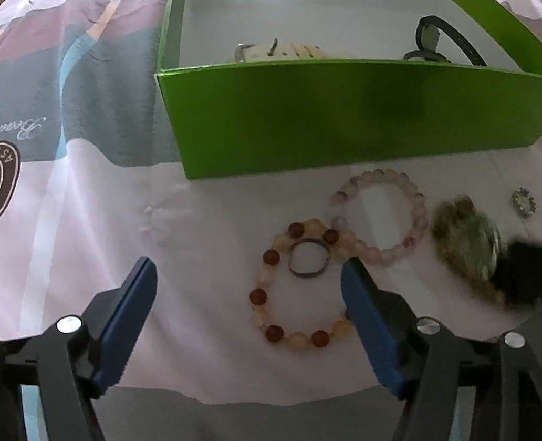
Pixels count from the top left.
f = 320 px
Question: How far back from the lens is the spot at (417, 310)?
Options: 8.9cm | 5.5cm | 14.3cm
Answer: 14.3cm

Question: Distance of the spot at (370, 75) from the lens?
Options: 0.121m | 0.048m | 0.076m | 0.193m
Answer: 0.121m

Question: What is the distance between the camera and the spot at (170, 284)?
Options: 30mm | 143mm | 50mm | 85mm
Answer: 143mm

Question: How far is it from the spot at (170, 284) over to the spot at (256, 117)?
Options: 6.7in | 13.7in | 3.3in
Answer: 3.3in

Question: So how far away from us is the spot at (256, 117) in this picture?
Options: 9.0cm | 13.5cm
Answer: 13.5cm

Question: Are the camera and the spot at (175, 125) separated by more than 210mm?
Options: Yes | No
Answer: No

